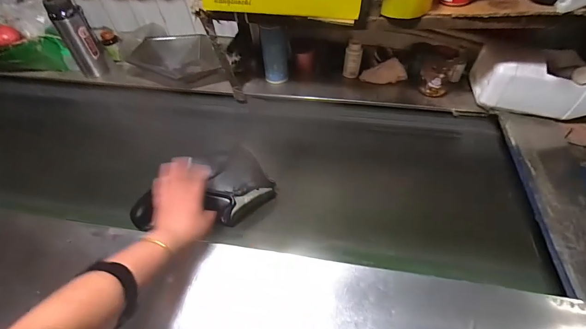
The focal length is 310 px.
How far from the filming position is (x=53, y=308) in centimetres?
31.6

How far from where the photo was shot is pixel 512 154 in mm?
727

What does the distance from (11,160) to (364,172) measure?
1.567m

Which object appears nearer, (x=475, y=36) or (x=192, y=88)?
(x=475, y=36)

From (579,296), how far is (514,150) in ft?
1.107

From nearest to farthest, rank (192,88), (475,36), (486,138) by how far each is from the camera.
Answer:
1. (486,138)
2. (475,36)
3. (192,88)

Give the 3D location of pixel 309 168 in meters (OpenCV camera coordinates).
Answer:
(0.048, 0.013, 0.913)

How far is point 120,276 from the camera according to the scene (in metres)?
0.396

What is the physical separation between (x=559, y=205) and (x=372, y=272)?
424mm

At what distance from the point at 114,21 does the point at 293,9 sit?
0.774 m

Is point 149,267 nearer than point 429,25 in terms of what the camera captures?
Yes

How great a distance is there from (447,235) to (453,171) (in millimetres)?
159

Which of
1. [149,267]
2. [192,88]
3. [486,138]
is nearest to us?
[149,267]

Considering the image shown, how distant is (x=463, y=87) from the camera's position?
88.5cm

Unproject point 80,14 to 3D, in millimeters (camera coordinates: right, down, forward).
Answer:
(-628, -442, 916)

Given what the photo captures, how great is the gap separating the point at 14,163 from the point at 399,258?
1662mm

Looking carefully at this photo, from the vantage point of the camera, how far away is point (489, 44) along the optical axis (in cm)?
82.2

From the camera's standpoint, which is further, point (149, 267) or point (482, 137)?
point (482, 137)

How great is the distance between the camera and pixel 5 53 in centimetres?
102.4

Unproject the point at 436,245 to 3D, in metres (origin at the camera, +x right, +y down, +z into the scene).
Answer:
(0.353, 0.201, 0.765)

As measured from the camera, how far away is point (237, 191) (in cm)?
65.2

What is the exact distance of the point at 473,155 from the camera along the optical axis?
759 millimetres

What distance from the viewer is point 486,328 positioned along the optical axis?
48.9 centimetres
